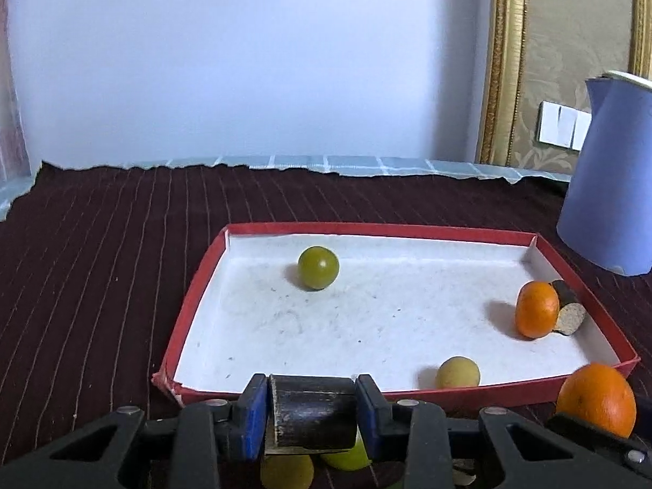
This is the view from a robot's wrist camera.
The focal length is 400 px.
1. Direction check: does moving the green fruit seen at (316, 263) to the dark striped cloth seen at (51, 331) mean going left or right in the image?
Left
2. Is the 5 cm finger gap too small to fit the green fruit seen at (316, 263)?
No
